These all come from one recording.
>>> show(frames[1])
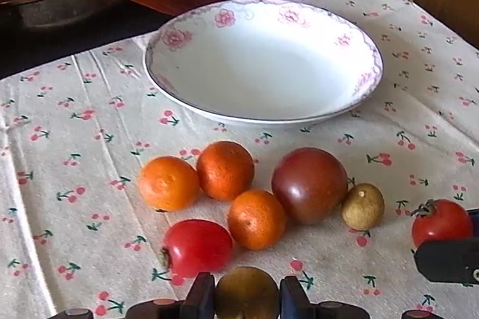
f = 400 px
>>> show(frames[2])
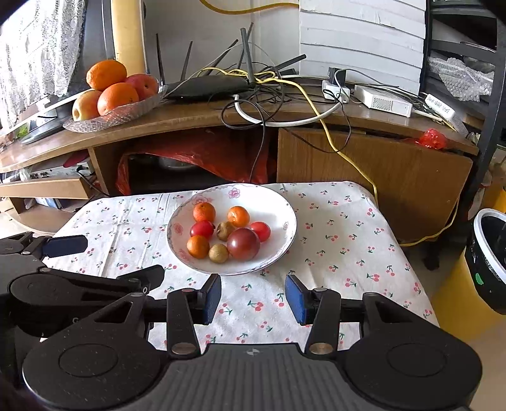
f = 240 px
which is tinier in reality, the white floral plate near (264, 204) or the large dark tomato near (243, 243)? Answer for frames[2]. large dark tomato
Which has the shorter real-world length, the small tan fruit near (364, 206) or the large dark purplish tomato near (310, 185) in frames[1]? small tan fruit
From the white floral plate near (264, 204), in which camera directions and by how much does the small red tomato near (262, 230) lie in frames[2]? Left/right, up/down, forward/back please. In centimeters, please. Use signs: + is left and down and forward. +0.5, +3.9, -5.5
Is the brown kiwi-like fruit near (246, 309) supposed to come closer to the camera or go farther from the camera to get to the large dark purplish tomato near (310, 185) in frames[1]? farther
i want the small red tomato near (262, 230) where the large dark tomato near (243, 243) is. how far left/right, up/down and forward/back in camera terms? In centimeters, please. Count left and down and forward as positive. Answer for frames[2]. +2.4, +1.5, -3.0
